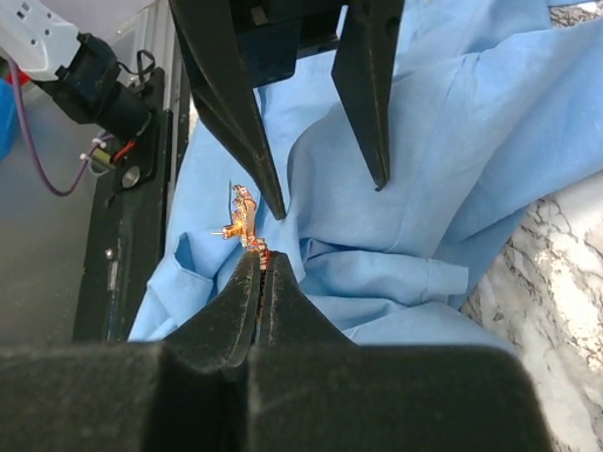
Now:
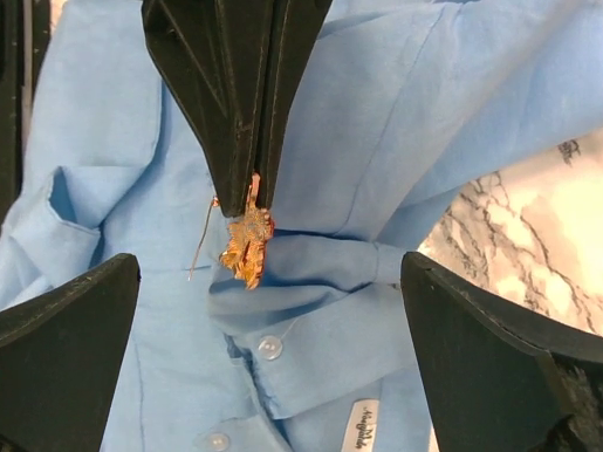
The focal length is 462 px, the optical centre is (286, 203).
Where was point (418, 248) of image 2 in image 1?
[482, 277]
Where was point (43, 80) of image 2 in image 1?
[181, 174]
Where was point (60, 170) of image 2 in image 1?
[185, 235]
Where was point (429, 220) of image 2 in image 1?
[490, 251]
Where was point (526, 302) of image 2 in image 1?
[599, 326]
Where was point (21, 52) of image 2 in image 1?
[169, 157]
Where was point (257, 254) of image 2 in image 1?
moved
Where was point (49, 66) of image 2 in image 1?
[186, 163]
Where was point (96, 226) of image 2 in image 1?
[211, 277]
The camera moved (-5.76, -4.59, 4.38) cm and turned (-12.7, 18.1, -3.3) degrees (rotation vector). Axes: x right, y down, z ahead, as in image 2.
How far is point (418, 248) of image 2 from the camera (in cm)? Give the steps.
In image 1: (482, 277)
Lens distortion: small
Without the rotation = (482, 277) rotated by (12.7, -18.1, 3.3) degrees = (323, 178)
Shift in x = 323 - 418 = -95 px
Pixels from centre = 323 - 286 = 37 px
Depth = (focal length × move right - pixels from centre × move ahead) / shift = (462 × (-5.76) - 37 × 4.38) / (-95) = (-2661.12 - 162.06) / (-95) = -2823.18 / (-95) = 29.7 cm
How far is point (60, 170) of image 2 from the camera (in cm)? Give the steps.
In image 1: (185, 235)
Lens distortion: small
Without the rotation = (185, 235) rotated by (12.7, -18.1, 3.3) degrees = (13, 117)
Shift in y = 117 - 170 = -53 px
Pixels from centre = 117 - 203 = -86 px
Depth = (focal length × move down - pixels from centre × move ahead) / shift = (462 × (-4.59) - (-86) × 4.38) / (-53) = (-2120.58 - (-376.68)) / (-53) = -1743.9 / (-53) = 32.9 cm
